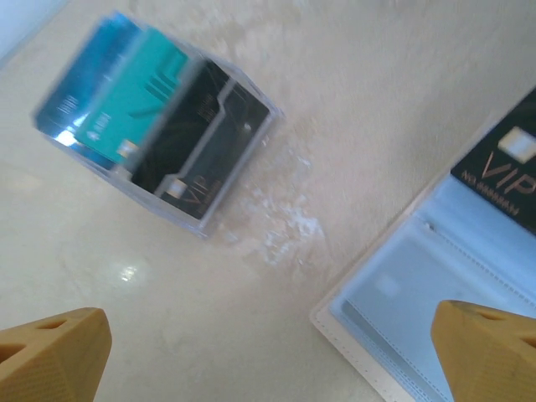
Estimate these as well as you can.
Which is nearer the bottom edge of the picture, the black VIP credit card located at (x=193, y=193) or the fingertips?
the fingertips
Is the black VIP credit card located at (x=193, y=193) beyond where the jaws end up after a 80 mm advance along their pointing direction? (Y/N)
Y
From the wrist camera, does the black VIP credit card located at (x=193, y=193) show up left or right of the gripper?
left
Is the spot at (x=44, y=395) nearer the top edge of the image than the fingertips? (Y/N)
N
